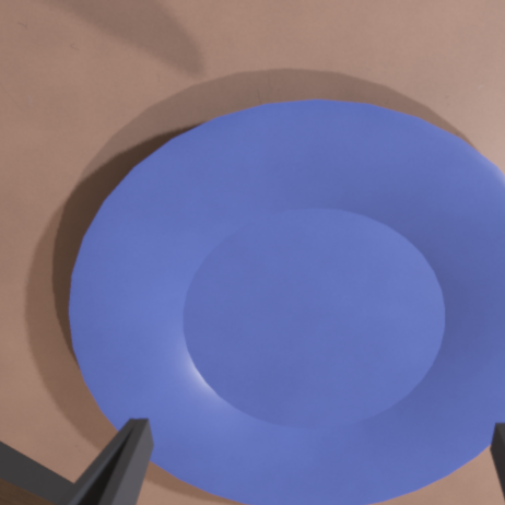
the plate located at <314, 304> distance along gripper axis: 10.2 centimeters
claw tip to the spot at <70, 126> distance: 14.0 centimeters
gripper advance to level with the spot at <413, 62>: 11.1 centimeters
L/R of the spot at <492, 95> w.r.t. gripper: right
lens-to-spot at <492, 95> distance: 18.6 centimeters
claw alignment to the spot at <413, 62>: right by 2.9 centimeters, up by 5.1 centimeters
